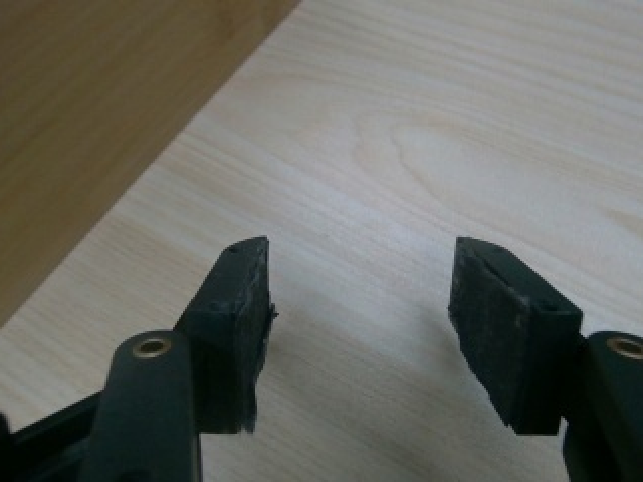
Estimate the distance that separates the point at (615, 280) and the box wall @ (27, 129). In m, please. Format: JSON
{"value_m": 0.153}
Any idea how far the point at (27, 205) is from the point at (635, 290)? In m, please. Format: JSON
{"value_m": 0.159}
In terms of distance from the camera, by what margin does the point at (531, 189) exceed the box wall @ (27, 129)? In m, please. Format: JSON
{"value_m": 0.032}
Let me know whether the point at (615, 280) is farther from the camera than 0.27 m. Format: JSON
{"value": false}
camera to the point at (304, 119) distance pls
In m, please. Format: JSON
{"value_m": 0.149}
